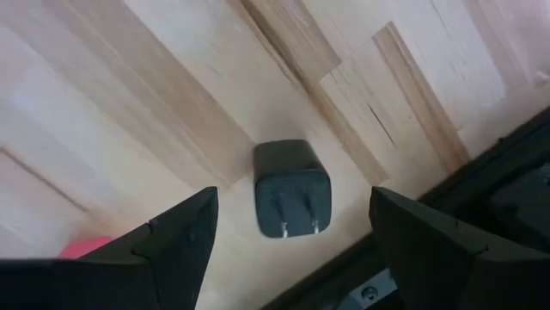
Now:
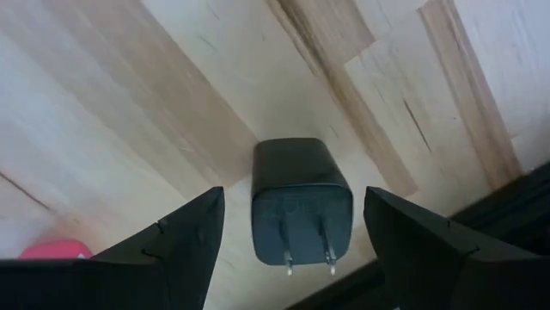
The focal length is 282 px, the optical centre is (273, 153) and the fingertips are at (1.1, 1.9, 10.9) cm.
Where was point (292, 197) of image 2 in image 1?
[284, 182]
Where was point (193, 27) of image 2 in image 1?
[202, 59]
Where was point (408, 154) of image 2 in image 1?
[377, 148]
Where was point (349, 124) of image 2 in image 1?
[327, 126]
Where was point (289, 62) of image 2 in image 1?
[275, 81]
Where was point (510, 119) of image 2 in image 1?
[454, 115]
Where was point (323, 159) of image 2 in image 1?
[308, 155]
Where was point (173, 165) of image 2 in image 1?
[187, 167]
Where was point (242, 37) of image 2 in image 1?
[239, 64]
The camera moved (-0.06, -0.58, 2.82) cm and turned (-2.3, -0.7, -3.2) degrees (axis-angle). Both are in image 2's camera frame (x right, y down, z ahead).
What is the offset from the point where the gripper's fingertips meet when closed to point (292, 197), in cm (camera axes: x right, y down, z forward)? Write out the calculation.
Same point in image 1: (284, 182)
Lens distortion: small
With the camera's turn undone = (284, 182) rotated by (2.3, 0.7, 3.2) degrees = (286, 171)
Parallax in y = 171 - 197 = -26 px
Pixels from centre = 171 - 153 = 18 px
Depth = (focal length * move down - pixels from centre * move ahead) / parallax = (282 * (-0.58) - 18 * 2.82) / (-26) = (-163.56 - 50.76) / (-26) = -214.32 / (-26) = 8.2 cm
Right of the camera = (x - centre x) * depth / focal length = (292 - 273) * 8.2 / 282 = 0.6 cm
Down from the camera = (y - centre y) * depth / focal length = (197 - 153) * 8.2 / 282 = 1.3 cm
Offset = (right, down, depth) - fingertips = (0.6, 1.3, 8.2) - (1.1, 1.9, 10.9) = (-0.5, -0.6, -2.7) cm
Between the fingers? maybe
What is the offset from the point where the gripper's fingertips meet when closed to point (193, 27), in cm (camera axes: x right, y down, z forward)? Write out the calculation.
Same point in image 1: (202, 59)
Lens distortion: small
With the camera's turn undone = (202, 59) rotated by (2.3, 0.7, 3.2) degrees = (210, 43)
Parallax in x = 210 - 193 = 17 px
Pixels from centre = 210 - 273 = -63 px
Depth = (focal length * move right - pixels from centre * move ahead) / parallax = (282 * (-0.06) - (-63) * 2.82) / 17 = (-16.92 - (-177.66)) / 17 = 160.74 / 17 = 9.5 cm
Right of the camera = (x - centre x) * depth / focal length = (193 - 273) * 9.5 / 282 = -2.7 cm
Down from the camera = (y - centre y) * depth / focal length = (27 - 153) * 9.5 / 282 = -4.2 cm
Offset = (right, down, depth) - fingertips = (-2.7, -4.2, 9.5) - (1.1, 1.9, 10.9) = (-3.8, -6.1, -1.4) cm
Between the fingers? no
